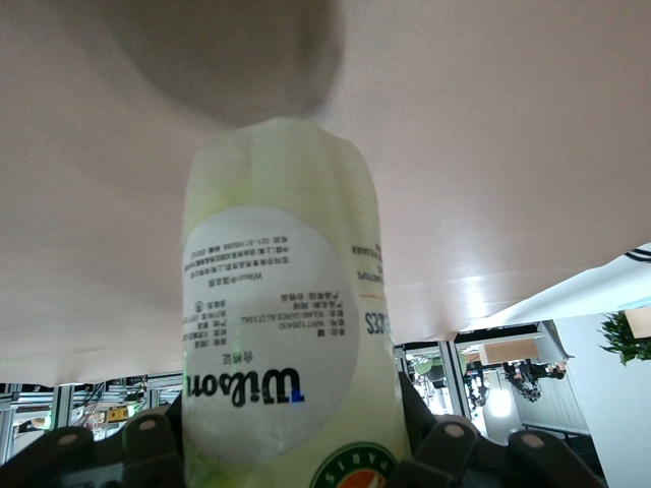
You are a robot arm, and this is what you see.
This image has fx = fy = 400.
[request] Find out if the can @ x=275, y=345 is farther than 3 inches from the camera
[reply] Yep.
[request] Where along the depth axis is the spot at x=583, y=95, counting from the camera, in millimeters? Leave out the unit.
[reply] 188
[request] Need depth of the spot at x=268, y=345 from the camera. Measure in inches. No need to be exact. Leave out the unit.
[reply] 4
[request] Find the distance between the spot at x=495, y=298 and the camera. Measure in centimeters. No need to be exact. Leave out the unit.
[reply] 69
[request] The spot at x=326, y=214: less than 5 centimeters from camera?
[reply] Nope.
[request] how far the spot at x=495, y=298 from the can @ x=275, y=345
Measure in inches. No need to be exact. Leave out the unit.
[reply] 26
